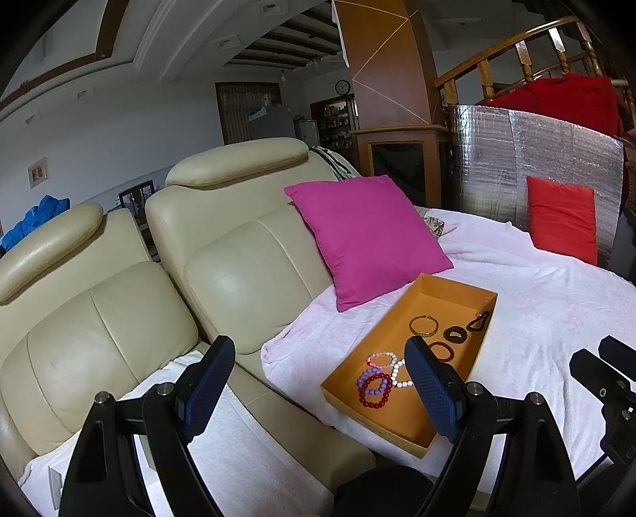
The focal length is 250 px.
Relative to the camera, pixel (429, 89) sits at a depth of 0.79 metres.
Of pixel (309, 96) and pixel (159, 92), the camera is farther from pixel (309, 96).
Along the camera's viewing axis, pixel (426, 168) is 0.97 metres out.
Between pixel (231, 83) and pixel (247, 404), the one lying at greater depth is pixel (231, 83).
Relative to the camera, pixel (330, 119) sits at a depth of 4.65 metres.
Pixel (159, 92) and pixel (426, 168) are 4.20 metres apart.
